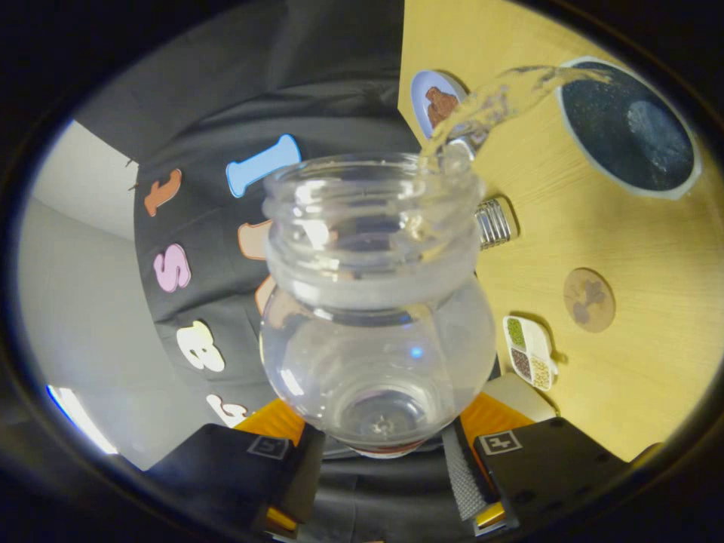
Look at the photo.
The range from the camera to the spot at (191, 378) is 0.820 m.
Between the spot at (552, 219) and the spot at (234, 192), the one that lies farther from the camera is the spot at (234, 192).
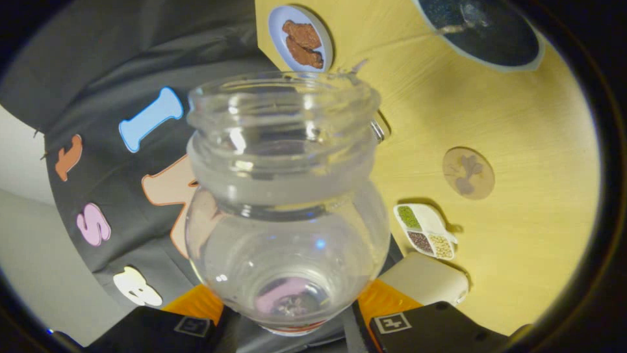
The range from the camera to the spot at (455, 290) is 0.282 m.
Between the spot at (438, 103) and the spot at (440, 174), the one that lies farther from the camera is the spot at (440, 174).
